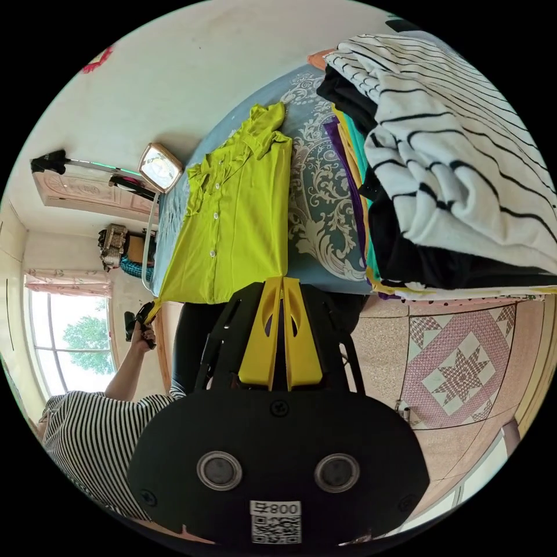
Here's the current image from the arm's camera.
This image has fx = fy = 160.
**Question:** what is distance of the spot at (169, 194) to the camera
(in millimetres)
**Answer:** 1177 millimetres

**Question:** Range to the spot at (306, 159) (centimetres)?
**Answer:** 34.8 centimetres

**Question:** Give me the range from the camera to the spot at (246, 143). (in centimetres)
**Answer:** 48.9 centimetres

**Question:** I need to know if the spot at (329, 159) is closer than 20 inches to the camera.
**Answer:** yes

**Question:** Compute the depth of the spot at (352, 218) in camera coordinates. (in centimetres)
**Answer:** 27.8 centimetres

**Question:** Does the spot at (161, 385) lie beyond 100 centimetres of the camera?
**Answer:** yes

